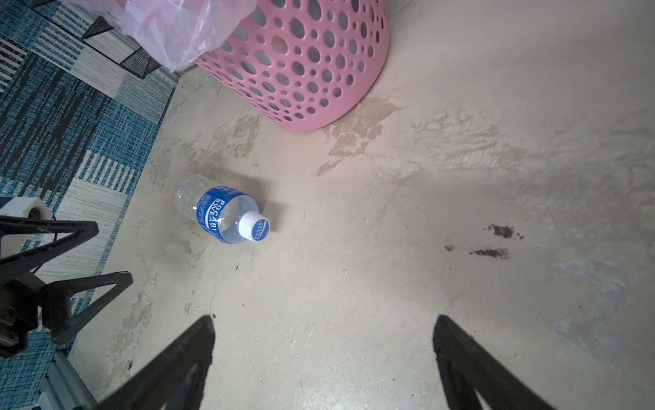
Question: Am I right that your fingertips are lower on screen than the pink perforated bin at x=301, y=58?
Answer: yes

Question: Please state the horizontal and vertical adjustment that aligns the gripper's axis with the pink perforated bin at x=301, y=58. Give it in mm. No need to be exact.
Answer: 17mm left / 102mm up

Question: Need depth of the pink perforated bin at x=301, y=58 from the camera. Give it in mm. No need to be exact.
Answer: 207mm

